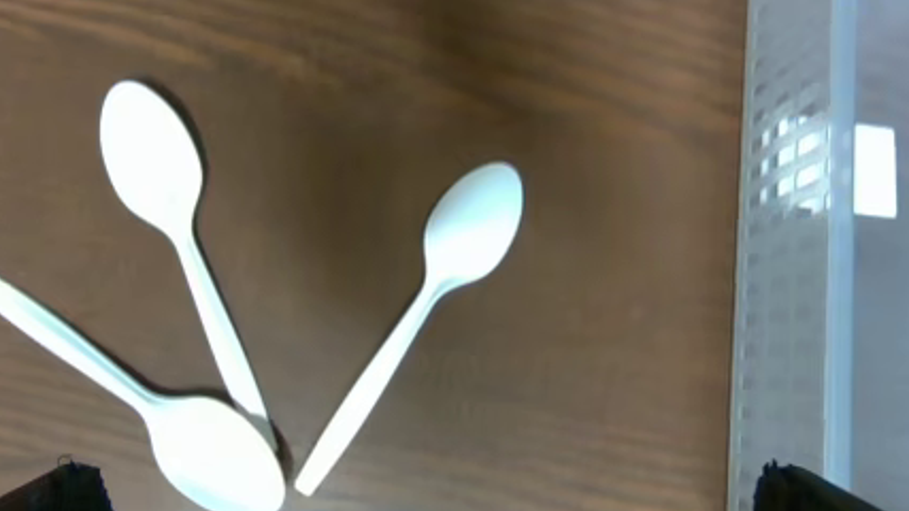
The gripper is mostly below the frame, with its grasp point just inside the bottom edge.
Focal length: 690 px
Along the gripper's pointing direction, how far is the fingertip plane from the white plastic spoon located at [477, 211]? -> 22.0 centimeters.
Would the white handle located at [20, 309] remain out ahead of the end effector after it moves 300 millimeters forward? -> No.
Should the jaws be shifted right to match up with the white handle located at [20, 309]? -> No.
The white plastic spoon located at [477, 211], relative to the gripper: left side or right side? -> Right.
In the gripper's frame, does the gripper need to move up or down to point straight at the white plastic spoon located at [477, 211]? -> Down.
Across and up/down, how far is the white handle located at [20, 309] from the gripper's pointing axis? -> Left 17.1 centimeters, then down 7.5 centimeters.
